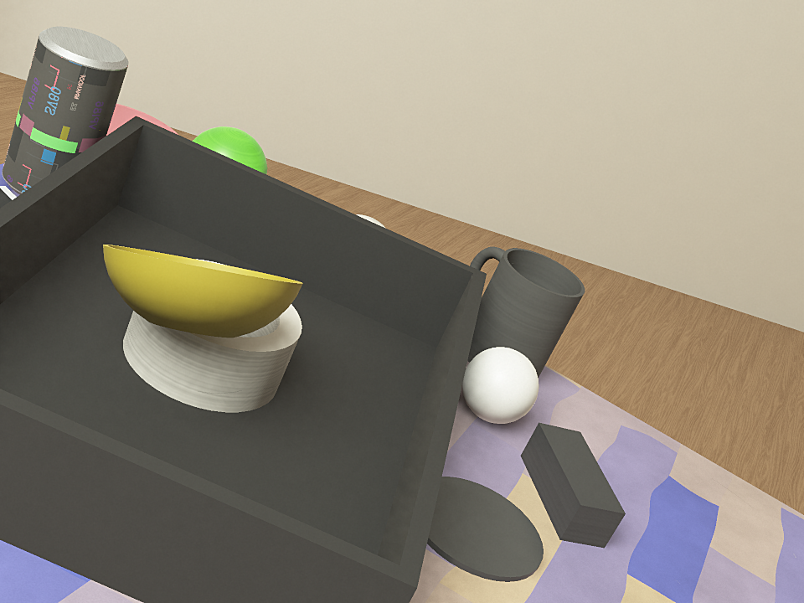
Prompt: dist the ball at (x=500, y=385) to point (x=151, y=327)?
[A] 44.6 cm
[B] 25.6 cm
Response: B

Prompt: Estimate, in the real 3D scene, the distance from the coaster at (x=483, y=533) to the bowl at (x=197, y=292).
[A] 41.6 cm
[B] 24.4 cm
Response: B

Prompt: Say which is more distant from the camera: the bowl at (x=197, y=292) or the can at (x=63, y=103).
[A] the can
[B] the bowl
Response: A

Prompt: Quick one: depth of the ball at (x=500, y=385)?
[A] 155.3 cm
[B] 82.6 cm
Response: B

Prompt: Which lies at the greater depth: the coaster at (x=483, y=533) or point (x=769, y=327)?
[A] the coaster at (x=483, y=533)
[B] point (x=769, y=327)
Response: B

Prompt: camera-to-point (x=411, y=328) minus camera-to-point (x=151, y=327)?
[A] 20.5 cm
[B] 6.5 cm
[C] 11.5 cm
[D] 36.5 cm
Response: A

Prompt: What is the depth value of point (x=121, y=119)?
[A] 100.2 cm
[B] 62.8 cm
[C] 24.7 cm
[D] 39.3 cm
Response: A

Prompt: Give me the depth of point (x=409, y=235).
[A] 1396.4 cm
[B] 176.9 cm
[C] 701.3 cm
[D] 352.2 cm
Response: D

